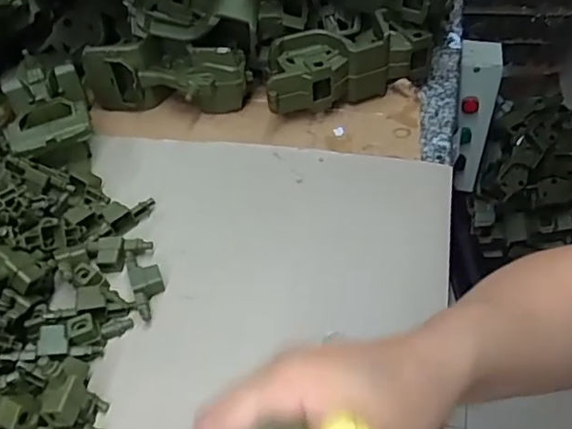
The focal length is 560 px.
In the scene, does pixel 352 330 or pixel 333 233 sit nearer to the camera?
pixel 352 330

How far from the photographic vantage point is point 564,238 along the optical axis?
3.697ft

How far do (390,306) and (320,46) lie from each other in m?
0.282

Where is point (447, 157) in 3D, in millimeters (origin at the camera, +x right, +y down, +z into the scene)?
(159, -56, 550)

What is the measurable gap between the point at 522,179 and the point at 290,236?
0.783 meters

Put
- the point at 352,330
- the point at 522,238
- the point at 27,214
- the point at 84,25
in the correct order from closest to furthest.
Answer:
1. the point at 352,330
2. the point at 27,214
3. the point at 84,25
4. the point at 522,238

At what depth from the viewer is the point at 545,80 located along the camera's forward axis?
178.6cm

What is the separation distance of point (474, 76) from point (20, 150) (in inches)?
29.78

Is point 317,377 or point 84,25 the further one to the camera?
point 84,25

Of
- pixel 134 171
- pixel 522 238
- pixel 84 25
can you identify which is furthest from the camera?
pixel 522 238

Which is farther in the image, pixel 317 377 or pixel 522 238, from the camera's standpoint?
pixel 522 238

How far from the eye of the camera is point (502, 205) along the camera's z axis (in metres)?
1.128

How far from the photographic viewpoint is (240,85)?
58.2cm

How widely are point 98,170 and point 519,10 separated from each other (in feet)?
5.019

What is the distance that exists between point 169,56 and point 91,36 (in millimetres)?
133

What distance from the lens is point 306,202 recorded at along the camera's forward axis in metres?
0.510

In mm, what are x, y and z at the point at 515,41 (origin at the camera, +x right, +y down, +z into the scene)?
(701, -528, 1697)

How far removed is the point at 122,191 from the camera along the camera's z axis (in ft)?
1.721

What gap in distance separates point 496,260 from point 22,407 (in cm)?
99.7

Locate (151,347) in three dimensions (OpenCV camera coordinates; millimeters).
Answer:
(-103, 102, 429)

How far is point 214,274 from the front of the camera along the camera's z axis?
1.536 ft

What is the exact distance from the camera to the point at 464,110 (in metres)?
1.026

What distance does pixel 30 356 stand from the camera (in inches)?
15.92
